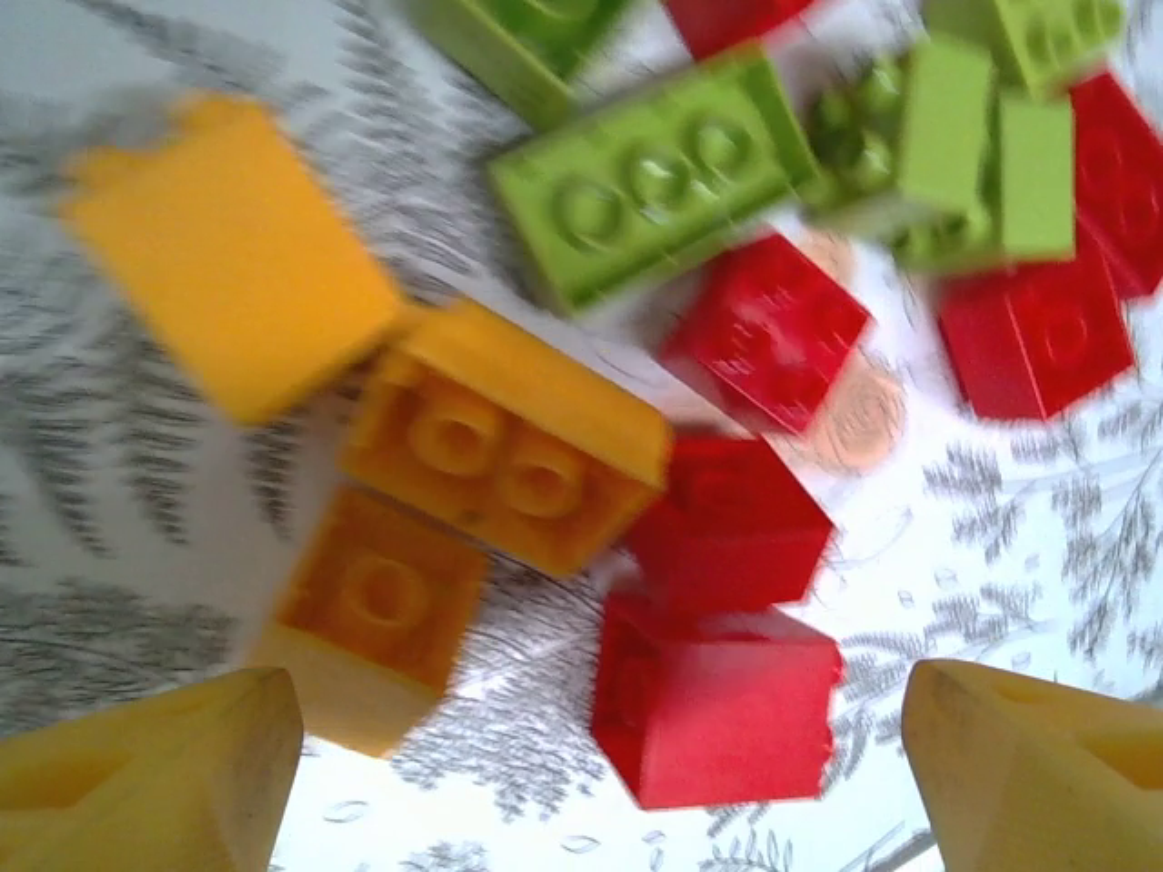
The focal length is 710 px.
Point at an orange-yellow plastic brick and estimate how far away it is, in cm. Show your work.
Location: (215, 231)
Opposite edges: (153, 151), (330, 379)
Apparent span = sqrt((330 - 153)**2 + (379 - 151)**2) = 289 px
True span ~ 3.9 cm
Distance = focal length * true span / apparent span = 710 * 3.9 / 289 = 9.6 cm
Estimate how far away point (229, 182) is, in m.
0.10
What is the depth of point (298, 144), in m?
0.13
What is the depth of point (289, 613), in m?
0.11
